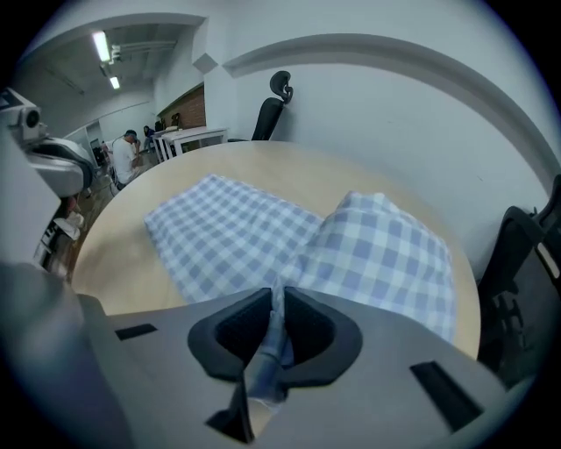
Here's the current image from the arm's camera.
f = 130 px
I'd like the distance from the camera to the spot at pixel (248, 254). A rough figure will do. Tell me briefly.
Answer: The spot at pixel (248, 254) lies at roughly 6 in from the camera.
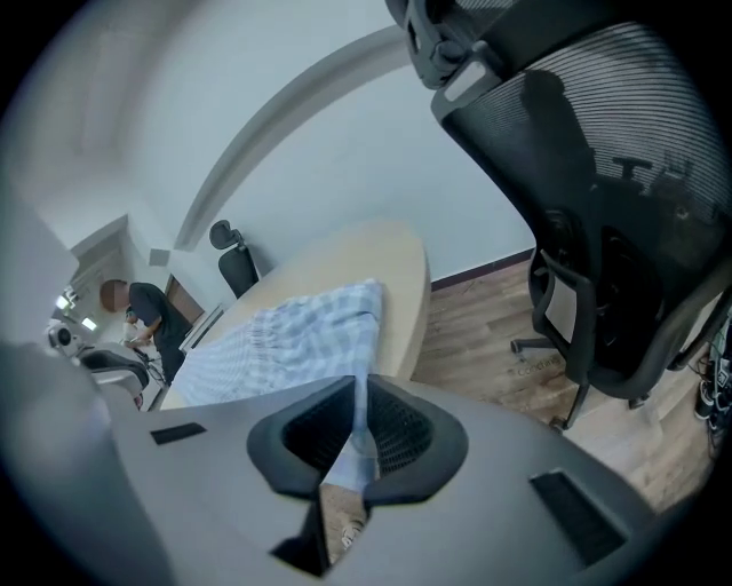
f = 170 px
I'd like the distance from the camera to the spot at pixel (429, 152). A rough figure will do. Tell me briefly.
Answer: The spot at pixel (429, 152) lies at roughly 28 in from the camera.
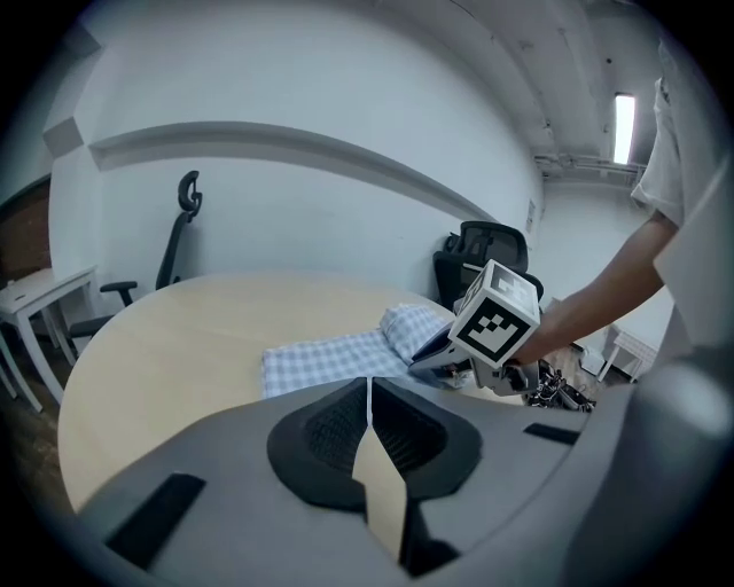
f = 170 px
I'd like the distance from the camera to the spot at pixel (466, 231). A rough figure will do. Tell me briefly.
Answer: The spot at pixel (466, 231) lies at roughly 28 in from the camera.
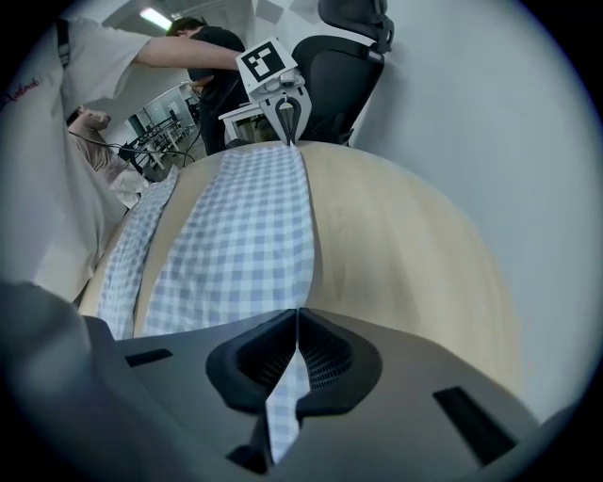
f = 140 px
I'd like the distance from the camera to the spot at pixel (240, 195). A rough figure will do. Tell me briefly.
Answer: The spot at pixel (240, 195) lies at roughly 8 in from the camera.
